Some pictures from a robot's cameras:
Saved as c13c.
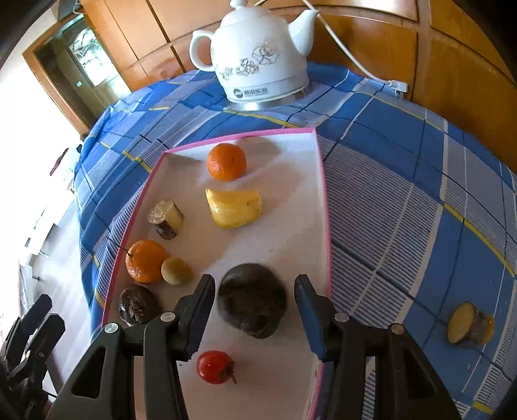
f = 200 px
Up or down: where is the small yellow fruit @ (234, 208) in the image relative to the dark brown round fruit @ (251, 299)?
up
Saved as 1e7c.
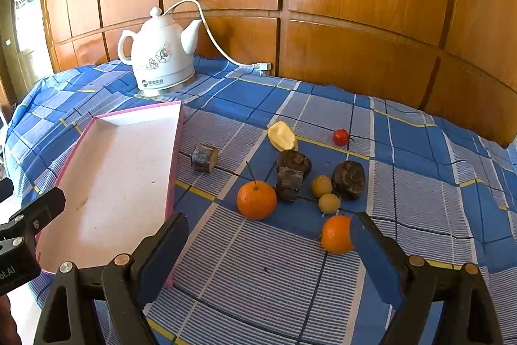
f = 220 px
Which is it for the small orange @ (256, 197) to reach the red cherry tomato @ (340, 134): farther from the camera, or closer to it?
farther
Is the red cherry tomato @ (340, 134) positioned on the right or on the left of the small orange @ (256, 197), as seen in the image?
right
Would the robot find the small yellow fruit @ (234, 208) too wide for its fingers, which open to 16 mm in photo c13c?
Yes.
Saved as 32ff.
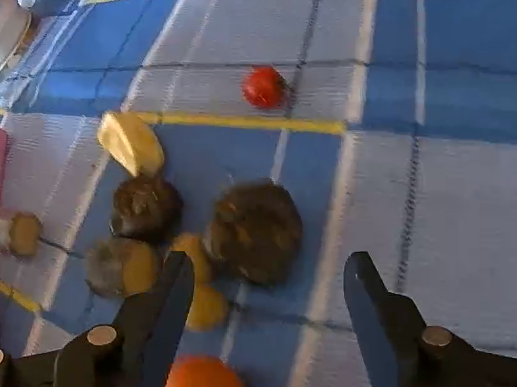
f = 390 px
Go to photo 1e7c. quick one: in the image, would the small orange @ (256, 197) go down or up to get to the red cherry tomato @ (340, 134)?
up
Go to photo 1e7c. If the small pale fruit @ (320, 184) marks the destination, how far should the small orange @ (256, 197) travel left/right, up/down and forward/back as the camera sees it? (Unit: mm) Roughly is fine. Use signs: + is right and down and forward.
[72, -7, 32]
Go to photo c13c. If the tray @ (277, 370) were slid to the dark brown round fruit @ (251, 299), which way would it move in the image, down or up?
up
